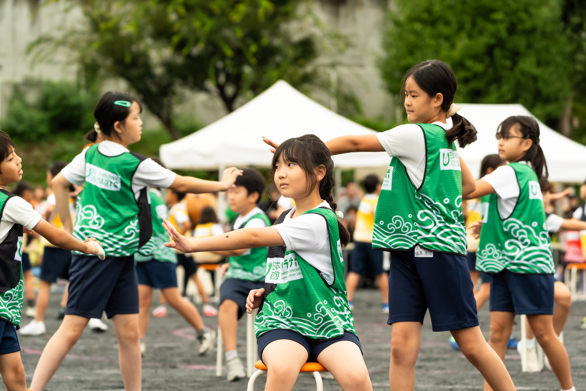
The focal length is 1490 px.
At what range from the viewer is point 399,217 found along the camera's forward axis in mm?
6894

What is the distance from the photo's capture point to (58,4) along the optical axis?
172 ft

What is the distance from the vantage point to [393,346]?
7.04 metres

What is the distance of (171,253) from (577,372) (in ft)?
13.9

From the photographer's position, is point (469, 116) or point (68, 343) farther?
point (469, 116)

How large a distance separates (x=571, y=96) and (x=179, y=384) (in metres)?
35.3

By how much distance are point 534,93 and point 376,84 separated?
40.9ft

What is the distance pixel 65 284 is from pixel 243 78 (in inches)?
582

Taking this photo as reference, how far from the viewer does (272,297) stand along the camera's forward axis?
20.7 ft

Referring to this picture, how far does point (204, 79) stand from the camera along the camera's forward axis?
150 feet

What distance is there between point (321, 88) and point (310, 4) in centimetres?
268

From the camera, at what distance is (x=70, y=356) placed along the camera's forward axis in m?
13.7

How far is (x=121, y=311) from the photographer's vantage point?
877cm

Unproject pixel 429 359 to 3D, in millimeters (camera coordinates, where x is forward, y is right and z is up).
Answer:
(13060, 1201, -1440)

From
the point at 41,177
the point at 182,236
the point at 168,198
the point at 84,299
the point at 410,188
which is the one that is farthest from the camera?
the point at 41,177

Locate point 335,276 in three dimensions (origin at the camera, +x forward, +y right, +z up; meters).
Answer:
(6.33, 0.18, -0.34)

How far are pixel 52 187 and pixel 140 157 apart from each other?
79 cm

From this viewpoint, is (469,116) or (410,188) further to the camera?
(469,116)

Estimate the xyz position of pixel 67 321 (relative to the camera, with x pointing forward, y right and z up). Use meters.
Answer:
(8.68, -1.31, -0.73)

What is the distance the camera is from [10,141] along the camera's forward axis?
289 inches

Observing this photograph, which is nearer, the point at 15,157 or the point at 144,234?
the point at 15,157

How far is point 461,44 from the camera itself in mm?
40399

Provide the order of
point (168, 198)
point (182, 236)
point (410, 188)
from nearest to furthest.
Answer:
point (182, 236)
point (410, 188)
point (168, 198)
